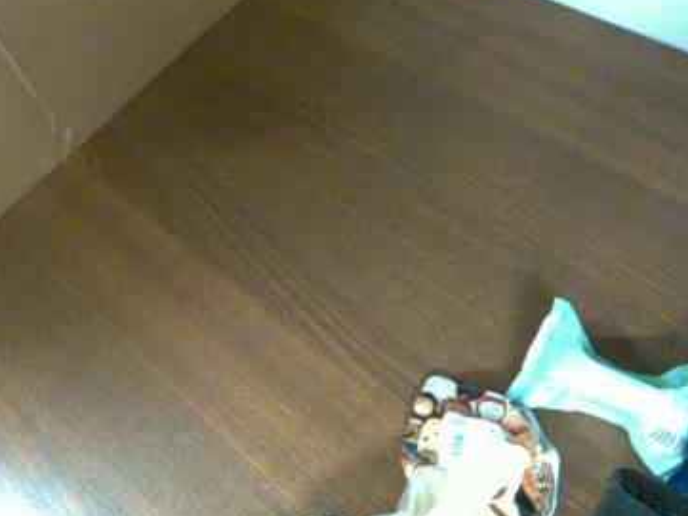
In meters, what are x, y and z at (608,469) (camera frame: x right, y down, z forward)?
(0.177, 0.142, 0.421)

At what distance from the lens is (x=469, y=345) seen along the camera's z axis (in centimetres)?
47.4

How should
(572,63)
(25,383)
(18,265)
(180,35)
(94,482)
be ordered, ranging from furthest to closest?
1. (180,35)
2. (572,63)
3. (18,265)
4. (25,383)
5. (94,482)

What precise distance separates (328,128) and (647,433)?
0.367 meters

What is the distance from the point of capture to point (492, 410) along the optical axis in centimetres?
41.9

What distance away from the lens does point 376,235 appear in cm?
53.1

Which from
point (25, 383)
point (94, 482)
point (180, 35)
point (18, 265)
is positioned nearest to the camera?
point (94, 482)

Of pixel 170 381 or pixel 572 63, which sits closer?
pixel 170 381

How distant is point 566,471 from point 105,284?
0.398 meters

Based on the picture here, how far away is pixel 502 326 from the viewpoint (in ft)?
1.572

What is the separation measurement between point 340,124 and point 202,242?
173mm

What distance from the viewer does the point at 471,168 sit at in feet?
1.816

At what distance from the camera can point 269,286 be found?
1.698 feet

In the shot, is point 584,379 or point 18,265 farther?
point 18,265

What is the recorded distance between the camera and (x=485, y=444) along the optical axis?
40.0cm

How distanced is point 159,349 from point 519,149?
1.161 feet

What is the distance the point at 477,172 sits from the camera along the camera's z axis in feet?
1.807

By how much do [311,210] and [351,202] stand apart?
0.036 meters

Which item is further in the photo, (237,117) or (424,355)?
(237,117)

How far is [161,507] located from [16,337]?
0.208m

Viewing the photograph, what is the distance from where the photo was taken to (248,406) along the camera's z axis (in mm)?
467

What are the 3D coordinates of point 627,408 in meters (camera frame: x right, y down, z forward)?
(0.180, 0.096, 0.403)

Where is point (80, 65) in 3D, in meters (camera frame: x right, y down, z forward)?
(-0.249, -0.182, 0.575)
